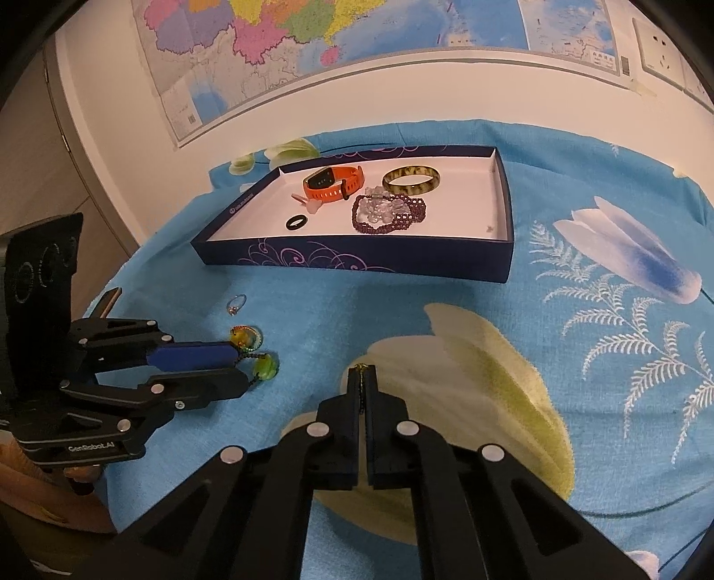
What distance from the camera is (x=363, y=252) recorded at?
0.586ft

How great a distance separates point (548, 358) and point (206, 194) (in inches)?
24.82

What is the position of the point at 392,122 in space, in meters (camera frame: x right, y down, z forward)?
(0.050, -0.276, 0.337)

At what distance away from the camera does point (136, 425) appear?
0.08 metres

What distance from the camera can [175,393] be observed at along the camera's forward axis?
0.11 meters

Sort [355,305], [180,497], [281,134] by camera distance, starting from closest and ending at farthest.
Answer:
[180,497], [355,305], [281,134]

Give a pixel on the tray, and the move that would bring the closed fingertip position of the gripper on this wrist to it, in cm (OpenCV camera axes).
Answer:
[357,263], offset (-0.2, -6.8, 6.0)

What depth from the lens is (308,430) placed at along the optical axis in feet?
0.25

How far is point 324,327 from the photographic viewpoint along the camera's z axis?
16.7 centimetres

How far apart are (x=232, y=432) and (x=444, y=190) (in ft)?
0.88

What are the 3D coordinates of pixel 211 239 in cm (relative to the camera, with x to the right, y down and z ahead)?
(-16.7, -7.8, 27.3)

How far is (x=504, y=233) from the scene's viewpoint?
17.2cm

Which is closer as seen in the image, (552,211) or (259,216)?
(552,211)

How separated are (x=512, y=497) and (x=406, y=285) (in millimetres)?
140

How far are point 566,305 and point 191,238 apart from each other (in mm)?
435

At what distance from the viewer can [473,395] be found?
0.377ft

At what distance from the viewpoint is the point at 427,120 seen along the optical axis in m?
0.31

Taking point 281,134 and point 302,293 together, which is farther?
point 281,134
